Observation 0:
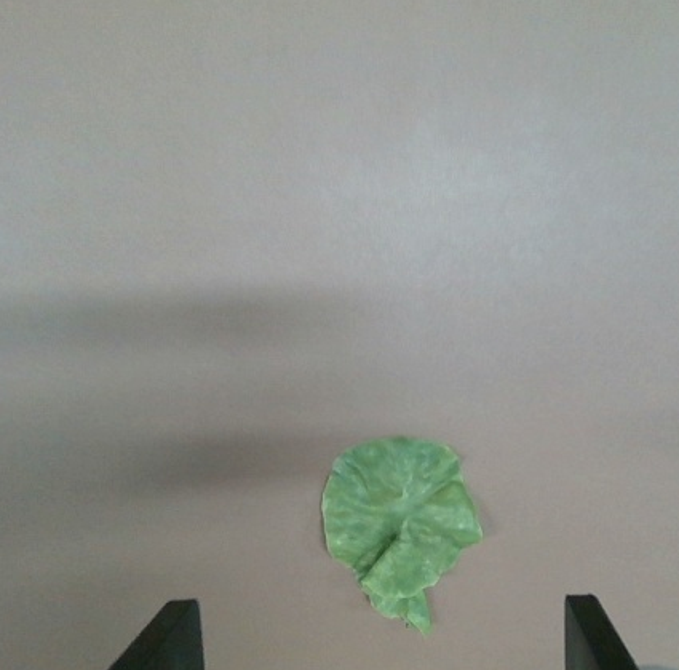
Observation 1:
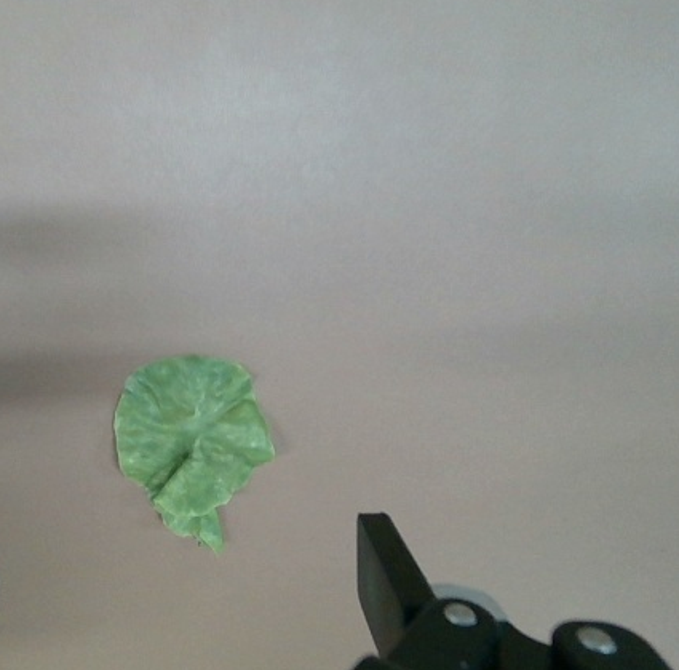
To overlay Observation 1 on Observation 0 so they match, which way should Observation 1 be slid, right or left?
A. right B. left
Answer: A. right
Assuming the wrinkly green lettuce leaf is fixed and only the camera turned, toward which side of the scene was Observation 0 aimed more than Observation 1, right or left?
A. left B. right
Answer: A. left
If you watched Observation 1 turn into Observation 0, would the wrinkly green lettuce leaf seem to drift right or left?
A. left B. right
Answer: B. right
